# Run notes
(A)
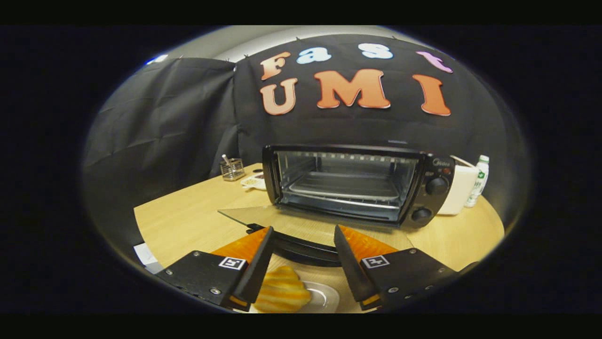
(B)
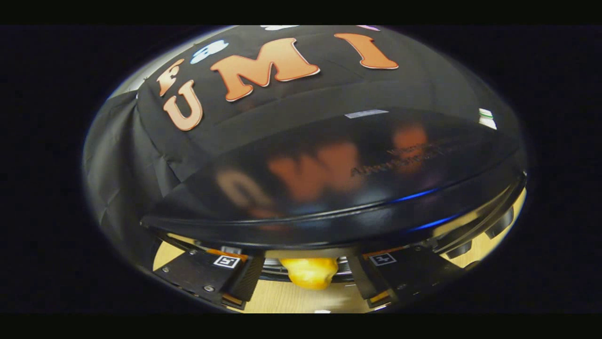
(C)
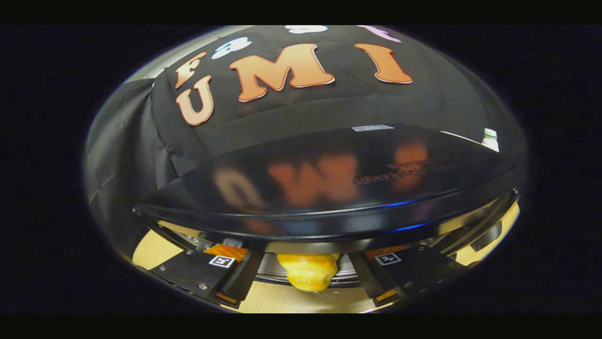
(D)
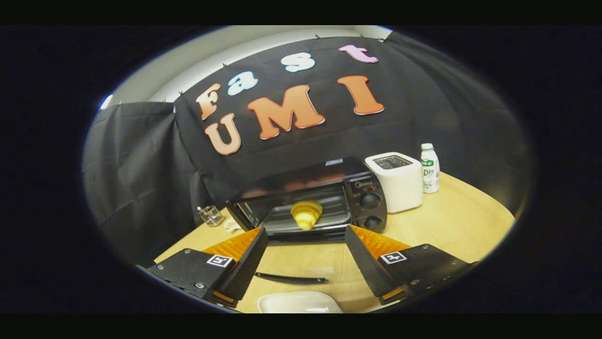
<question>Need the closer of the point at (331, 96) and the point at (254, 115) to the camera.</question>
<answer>the point at (331, 96)</answer>
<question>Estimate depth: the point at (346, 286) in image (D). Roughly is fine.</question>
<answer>202 millimeters</answer>
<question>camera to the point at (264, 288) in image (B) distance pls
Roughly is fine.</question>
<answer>171 millimeters</answer>
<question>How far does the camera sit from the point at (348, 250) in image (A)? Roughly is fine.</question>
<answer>97 millimeters</answer>
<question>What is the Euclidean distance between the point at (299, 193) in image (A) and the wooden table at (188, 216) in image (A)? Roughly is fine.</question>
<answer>333 millimeters</answer>
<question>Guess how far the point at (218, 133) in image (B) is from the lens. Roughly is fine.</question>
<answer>655 millimeters</answer>
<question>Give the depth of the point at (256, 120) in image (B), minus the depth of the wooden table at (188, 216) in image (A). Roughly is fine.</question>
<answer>282 millimeters</answer>
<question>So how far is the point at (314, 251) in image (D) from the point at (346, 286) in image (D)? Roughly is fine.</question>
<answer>145 millimeters</answer>
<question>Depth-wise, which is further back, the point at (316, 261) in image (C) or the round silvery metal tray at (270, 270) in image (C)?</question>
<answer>the round silvery metal tray at (270, 270) in image (C)</answer>
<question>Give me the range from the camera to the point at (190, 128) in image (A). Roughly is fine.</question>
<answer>780 millimeters</answer>
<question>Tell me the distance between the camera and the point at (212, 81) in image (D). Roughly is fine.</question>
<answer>810 millimeters</answer>
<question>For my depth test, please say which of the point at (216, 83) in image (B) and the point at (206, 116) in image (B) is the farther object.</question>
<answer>the point at (206, 116) in image (B)</answer>
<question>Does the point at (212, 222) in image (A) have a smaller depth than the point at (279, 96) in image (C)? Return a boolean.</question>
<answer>true</answer>
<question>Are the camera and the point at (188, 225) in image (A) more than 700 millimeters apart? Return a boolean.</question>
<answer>false</answer>
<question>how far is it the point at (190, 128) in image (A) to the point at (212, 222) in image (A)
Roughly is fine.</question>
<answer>871 millimeters</answer>
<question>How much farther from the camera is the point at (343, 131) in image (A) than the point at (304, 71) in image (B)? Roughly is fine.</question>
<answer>338 millimeters</answer>
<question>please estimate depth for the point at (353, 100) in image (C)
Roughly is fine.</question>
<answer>537 millimeters</answer>
